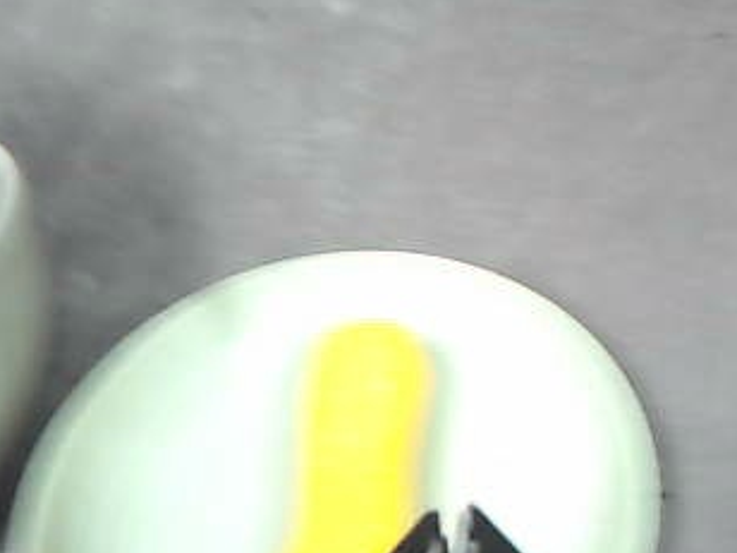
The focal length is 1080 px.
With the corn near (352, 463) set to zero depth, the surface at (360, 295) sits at 73 mm.
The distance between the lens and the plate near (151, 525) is 371 mm.
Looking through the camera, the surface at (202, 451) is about 387 mm away.
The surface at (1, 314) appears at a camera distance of 349 mm.
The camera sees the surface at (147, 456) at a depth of 386 mm.
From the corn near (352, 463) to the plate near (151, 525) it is 82 mm.
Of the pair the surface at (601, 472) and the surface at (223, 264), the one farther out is the surface at (223, 264).
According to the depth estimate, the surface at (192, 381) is 400 mm from the camera.
